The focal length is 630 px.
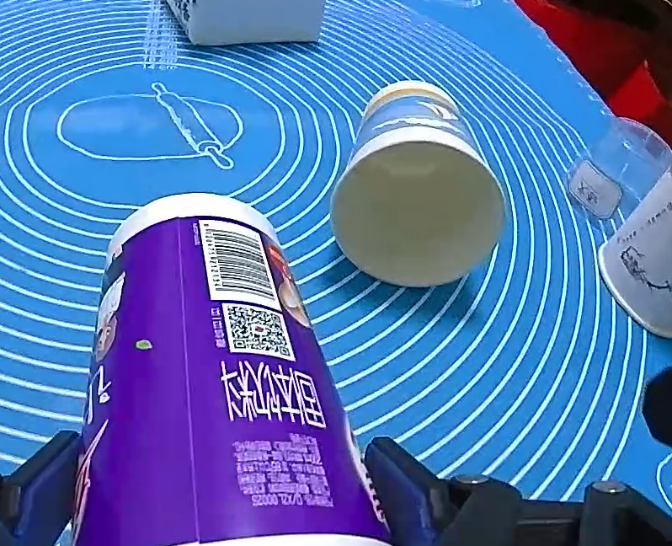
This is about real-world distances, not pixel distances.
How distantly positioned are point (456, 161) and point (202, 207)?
0.102 m

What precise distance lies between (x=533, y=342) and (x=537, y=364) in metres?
0.012

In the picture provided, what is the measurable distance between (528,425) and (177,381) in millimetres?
162

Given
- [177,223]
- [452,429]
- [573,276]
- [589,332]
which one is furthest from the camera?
[573,276]

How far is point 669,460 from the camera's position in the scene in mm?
237

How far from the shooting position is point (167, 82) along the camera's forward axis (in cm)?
34.0

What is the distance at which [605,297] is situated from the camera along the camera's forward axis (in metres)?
0.297

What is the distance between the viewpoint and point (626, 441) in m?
0.239

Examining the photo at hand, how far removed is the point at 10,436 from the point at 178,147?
170 mm

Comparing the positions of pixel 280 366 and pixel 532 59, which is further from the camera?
pixel 532 59

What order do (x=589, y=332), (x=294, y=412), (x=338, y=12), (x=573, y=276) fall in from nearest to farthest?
(x=294, y=412)
(x=589, y=332)
(x=573, y=276)
(x=338, y=12)

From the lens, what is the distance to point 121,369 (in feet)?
0.416

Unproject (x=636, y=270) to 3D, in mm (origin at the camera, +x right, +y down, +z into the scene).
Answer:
(150, -2, 286)

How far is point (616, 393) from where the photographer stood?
25.6 centimetres

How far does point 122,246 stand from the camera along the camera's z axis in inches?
6.58

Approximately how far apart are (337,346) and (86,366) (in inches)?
3.69

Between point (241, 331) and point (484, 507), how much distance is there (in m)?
0.065

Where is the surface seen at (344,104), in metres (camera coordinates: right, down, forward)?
(0.007, -0.098, 0.358)

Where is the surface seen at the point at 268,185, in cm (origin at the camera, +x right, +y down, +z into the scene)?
(-3.2, -4.1, 29.3)

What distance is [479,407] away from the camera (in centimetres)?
23.5

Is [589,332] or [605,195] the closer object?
[589,332]

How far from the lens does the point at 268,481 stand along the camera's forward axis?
0.334 feet

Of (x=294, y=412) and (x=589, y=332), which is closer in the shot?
(x=294, y=412)
